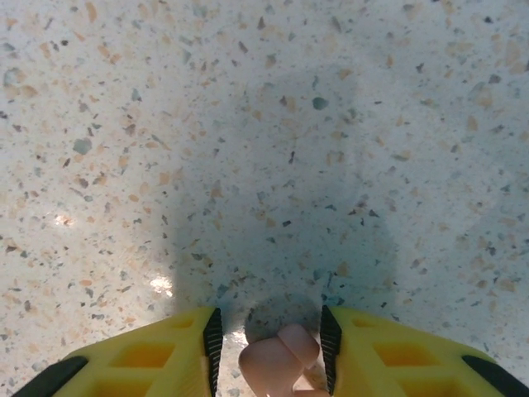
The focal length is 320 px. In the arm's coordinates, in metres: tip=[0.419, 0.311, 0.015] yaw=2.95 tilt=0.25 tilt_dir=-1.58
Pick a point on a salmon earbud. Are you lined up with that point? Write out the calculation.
Salmon earbud: pixel (276, 360)
Spot straight below the gripper: (270, 322)
Offset right in the picture: about 0.002 m
Offset up in the picture: about -0.005 m
Picture right, in the arm's axes = (cos(yaw), sin(yaw)) = (cos(2.95), sin(2.95)) = (-0.982, 0.190)
Picture up, in the arm's axes = (-sin(yaw), cos(yaw)) = (-0.190, -0.982)
Move = offset right * picture right + offset up * picture up = 0.002 * (-0.982, 0.190) + (-0.005) * (-0.190, -0.982) = (-0.001, 0.005) m
Goal = tip + move = (0.419, 0.311) + (-0.001, 0.005) = (0.418, 0.316) m
Distance to move = sqrt((-0.001)^2 + 0.005^2) = 0.005 m
Lined up (within 0.02 m)? 0.005 < 0.02, so yes
